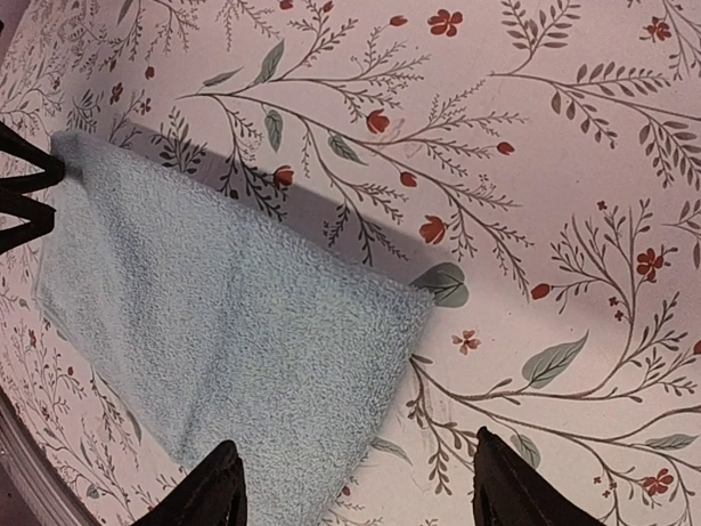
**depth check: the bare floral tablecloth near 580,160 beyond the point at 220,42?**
no

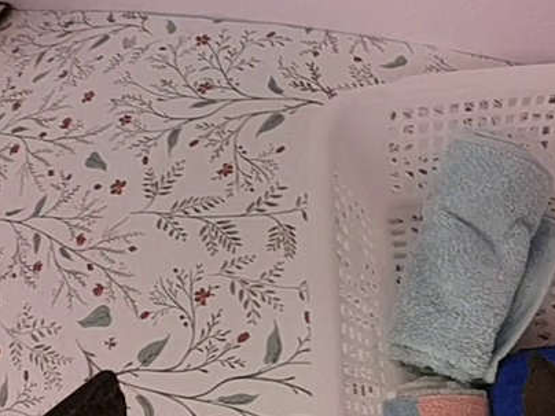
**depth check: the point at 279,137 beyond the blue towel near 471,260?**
yes

